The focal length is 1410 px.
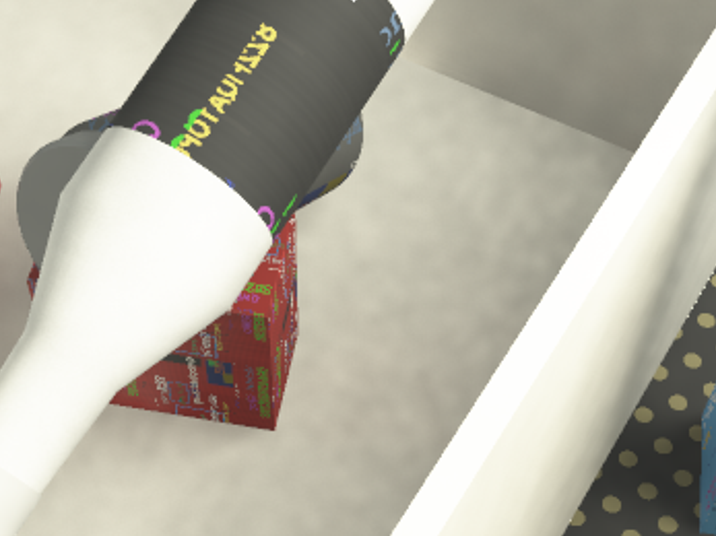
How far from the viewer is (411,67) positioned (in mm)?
666

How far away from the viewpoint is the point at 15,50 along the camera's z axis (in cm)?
66.9

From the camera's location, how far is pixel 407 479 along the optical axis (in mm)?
534

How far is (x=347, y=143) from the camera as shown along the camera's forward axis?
55.9 centimetres

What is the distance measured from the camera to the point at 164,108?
0.398m

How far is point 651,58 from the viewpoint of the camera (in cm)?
59.3

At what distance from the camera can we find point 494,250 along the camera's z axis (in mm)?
601
